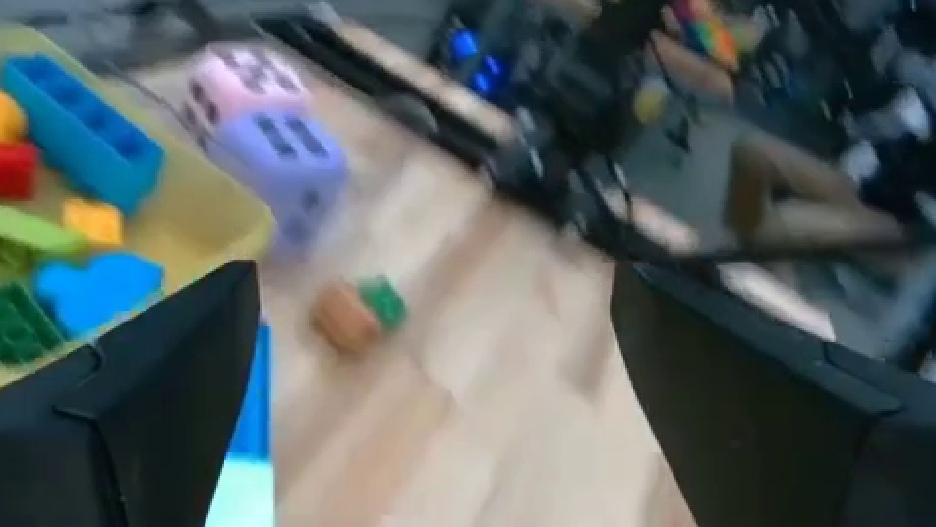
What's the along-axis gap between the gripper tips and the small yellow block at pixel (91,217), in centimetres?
27.1 centimetres in the pointing direction.
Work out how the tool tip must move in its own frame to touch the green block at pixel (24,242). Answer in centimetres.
The fingertips will meet the green block at pixel (24,242) after a gripper-frame move of 21.1 centimetres to the left, 9.6 centimetres down and 22.2 centimetres forward.
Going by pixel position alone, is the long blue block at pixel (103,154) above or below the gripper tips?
The long blue block at pixel (103,154) appears above the gripper tips in the picture.
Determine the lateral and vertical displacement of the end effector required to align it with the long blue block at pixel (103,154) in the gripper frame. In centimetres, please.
The alignment correction needed for the long blue block at pixel (103,154) in the end effector's frame is 19.0 centimetres to the left and 6.5 centimetres down.
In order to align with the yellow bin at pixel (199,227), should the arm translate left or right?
Going by the photo, left.
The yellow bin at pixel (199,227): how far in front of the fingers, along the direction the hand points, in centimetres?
About 29.9 centimetres, forward only.
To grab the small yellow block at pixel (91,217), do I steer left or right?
Pretty sure it's left.
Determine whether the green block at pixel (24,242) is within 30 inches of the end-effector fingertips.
Yes
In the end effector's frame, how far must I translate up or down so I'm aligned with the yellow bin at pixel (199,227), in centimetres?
The gripper's vertical error to the yellow bin at pixel (199,227), expressed in its own frame, is 12.0 centimetres down.
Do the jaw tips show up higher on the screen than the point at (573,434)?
Yes.
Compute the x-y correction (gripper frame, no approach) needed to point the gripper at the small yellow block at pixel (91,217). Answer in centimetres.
Go 19.6 centimetres to the left and 10.1 centimetres down.
